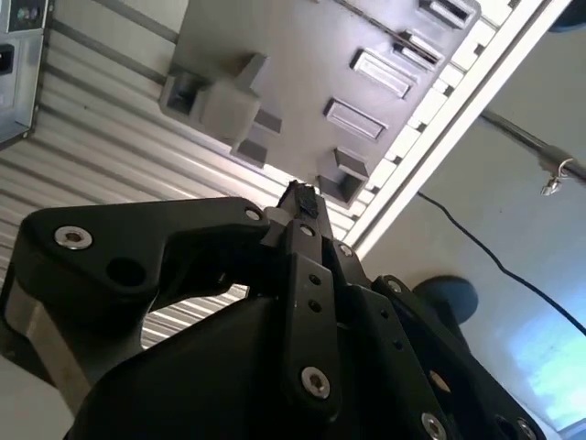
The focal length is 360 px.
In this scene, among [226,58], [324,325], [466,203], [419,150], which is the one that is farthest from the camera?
[466,203]

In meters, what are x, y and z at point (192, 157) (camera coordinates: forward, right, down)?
(0.373, -0.102, -0.064)

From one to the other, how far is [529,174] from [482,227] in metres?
0.244

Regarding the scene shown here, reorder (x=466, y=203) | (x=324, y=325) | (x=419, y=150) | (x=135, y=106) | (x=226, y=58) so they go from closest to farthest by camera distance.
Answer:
(x=324, y=325), (x=226, y=58), (x=135, y=106), (x=419, y=150), (x=466, y=203)

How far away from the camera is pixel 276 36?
305 millimetres

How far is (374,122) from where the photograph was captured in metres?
0.339

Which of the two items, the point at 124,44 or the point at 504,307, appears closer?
the point at 124,44

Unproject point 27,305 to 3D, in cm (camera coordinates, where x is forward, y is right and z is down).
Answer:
(6.9, -5.1, 1.7)

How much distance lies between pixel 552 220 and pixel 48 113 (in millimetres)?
1571

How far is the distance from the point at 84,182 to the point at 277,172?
0.688ft

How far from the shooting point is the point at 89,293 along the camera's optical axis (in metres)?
0.064

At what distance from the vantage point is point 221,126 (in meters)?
0.208

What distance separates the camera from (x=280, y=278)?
9.5cm

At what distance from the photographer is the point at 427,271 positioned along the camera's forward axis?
147.4 centimetres

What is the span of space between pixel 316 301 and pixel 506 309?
1.825 meters

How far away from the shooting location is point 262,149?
1.155 ft

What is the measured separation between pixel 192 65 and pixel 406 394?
1.063ft

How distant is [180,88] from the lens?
31.8cm

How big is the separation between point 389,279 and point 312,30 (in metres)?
0.257

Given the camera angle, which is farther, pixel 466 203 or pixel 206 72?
pixel 466 203

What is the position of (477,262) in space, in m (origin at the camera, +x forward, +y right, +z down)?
(1.449, 0.746, 0.174)

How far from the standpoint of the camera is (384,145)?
0.354 metres

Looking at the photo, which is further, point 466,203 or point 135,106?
point 466,203
